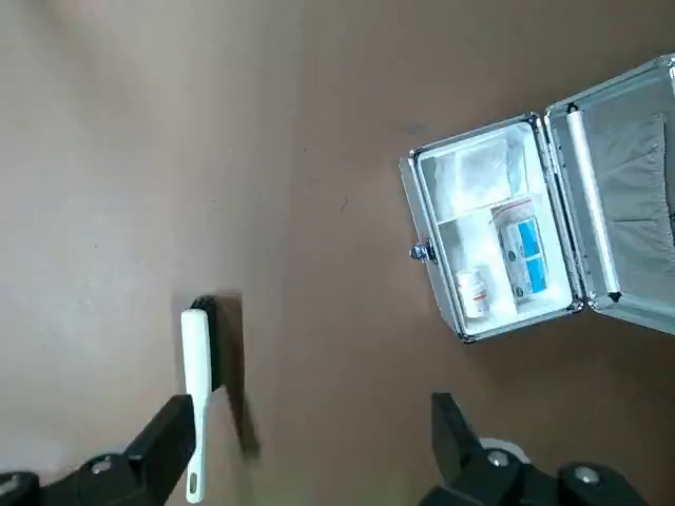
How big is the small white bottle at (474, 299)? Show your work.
Real span ≈ 6.1 cm
Edge pixels: (468, 269), (478, 317)
Apparent span = √((478 − 468)² + (317 − 269)²) = 49 px
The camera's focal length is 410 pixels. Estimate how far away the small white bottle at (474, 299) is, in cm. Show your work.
Distance = focal length × real span / apparent span = 410 × 6.1 / 49 = 51.0 cm
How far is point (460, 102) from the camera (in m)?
0.579
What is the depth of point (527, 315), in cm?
50.7
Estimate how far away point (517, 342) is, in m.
0.623
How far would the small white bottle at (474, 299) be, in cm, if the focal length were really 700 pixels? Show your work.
Distance = focal length × real span / apparent span = 700 × 6.1 / 49 = 87.1 cm
